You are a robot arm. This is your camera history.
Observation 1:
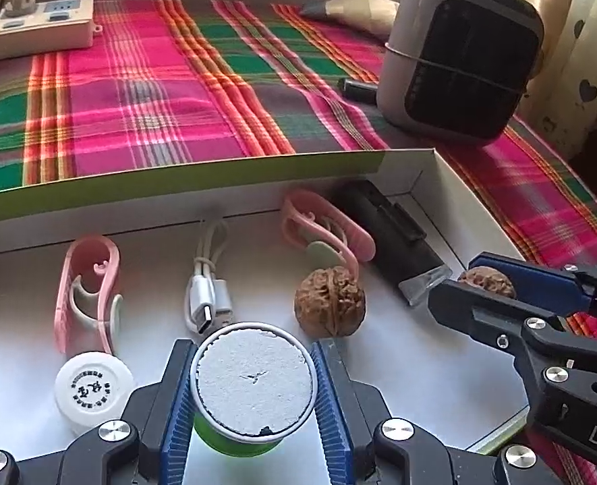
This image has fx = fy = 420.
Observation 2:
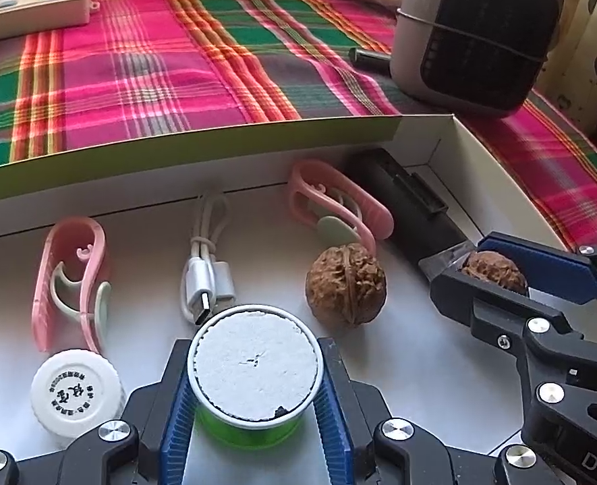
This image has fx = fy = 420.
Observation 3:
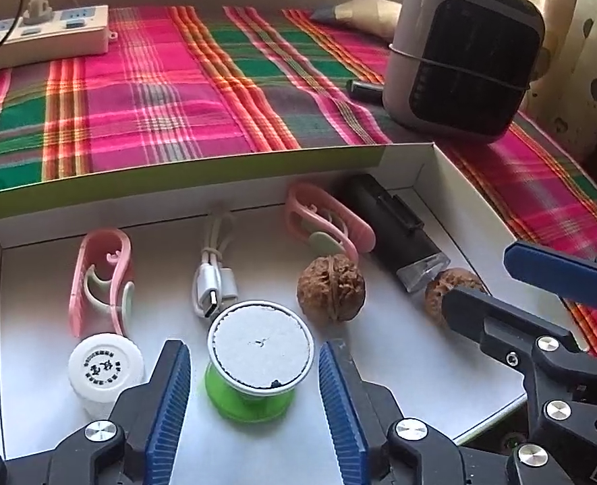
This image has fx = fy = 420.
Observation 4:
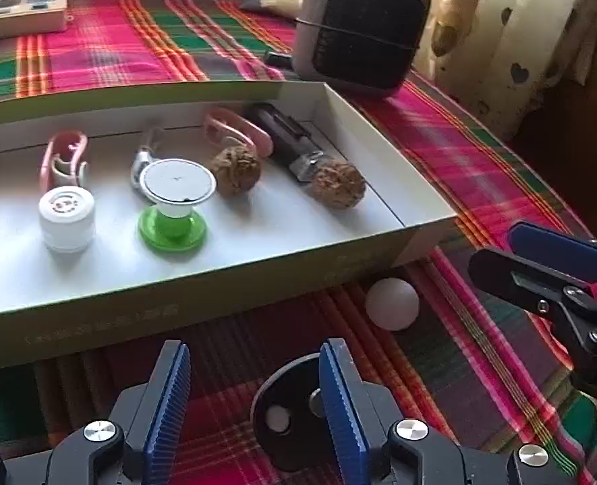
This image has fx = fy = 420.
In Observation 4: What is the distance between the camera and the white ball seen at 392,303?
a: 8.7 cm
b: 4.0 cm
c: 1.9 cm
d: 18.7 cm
d

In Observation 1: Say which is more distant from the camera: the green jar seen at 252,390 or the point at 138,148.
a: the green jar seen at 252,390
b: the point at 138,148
b

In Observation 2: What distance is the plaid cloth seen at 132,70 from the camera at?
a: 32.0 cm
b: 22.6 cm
b

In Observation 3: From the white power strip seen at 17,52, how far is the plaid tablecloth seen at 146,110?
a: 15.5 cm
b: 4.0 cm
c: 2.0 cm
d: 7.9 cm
a

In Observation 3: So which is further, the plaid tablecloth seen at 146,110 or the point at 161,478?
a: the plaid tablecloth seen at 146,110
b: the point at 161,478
a

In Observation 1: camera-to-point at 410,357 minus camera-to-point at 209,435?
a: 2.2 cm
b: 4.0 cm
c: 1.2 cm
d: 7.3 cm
d

